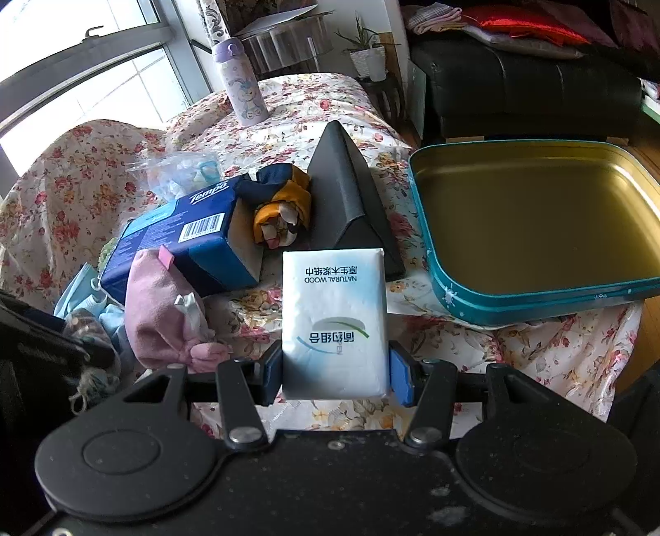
Distance of point [320, 167] from camera < 6.7 inches?
=> No.
Check if point [398, 233] is closer to camera than point [434, 90].
=> Yes.
What is the depth value of point [396, 191]?
=> Around 10.7 inches.
